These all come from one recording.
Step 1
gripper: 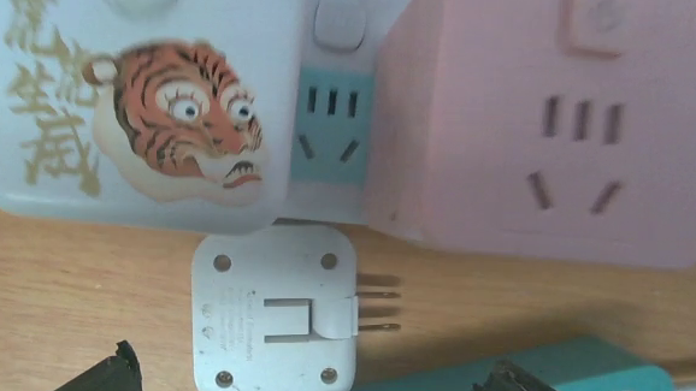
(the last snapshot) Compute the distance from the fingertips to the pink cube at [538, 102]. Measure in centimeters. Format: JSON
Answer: {"value_cm": 7.1}
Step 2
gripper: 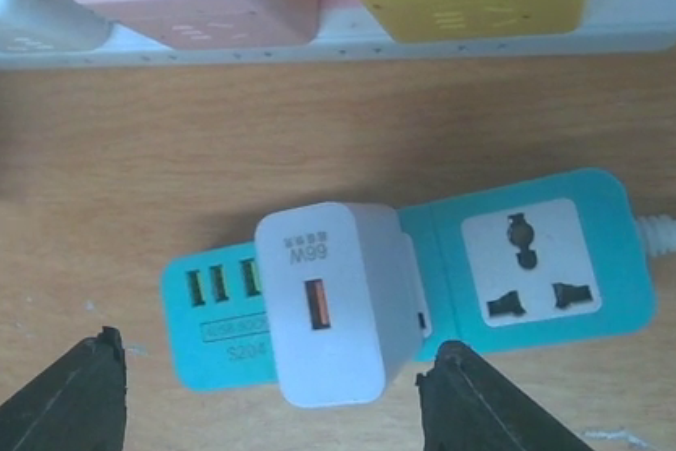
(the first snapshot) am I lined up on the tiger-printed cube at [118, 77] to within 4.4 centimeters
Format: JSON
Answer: {"value": false}
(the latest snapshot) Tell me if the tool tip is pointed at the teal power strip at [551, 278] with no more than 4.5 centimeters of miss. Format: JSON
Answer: {"value": false}
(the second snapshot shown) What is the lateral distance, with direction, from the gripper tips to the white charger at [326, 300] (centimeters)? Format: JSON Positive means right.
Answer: {"right_cm": 1.3}
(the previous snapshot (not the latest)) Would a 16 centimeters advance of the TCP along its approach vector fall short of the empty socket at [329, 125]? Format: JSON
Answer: {"value": false}
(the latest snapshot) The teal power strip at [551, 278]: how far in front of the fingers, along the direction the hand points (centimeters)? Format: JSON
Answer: {"value_cm": 8.2}
